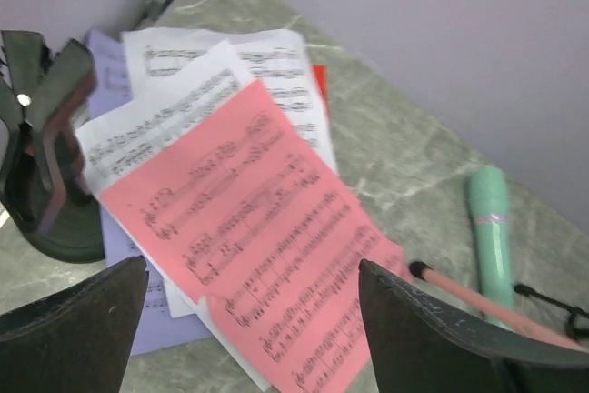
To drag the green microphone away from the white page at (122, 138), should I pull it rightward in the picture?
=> Yes.
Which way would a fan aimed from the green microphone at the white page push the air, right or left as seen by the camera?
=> Left.
